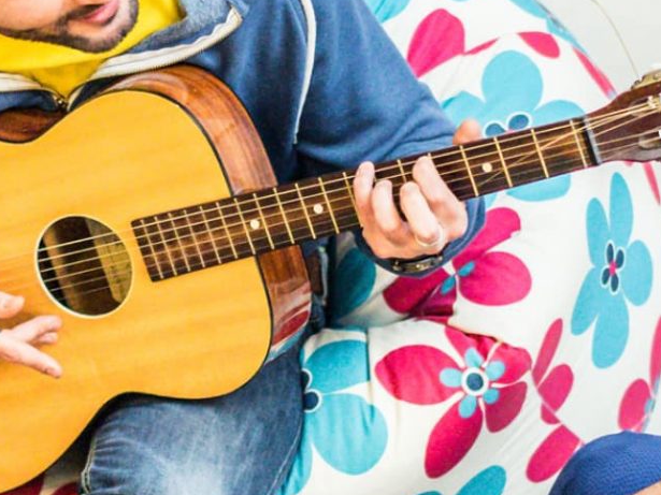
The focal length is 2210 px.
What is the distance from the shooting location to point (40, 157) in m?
2.21

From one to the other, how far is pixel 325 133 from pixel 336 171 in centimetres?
4

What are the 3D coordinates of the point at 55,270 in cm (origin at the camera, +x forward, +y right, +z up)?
(224, -28, -2)

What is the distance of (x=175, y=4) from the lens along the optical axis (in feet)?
7.22

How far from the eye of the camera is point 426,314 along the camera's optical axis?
2.46m

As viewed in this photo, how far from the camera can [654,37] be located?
11.0ft

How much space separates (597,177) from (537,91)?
0.43 ft

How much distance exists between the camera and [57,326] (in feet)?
7.27

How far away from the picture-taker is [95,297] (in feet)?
7.44

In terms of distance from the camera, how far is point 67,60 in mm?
2196

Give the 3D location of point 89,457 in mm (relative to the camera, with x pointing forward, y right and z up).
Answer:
(2271, -248, -218)

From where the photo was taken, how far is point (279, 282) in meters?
2.23

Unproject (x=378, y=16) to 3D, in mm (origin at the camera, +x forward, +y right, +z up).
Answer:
(2696, 56, 278)

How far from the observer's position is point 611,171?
2.60m

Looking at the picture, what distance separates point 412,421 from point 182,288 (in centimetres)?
31

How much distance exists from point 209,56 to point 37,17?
0.74ft
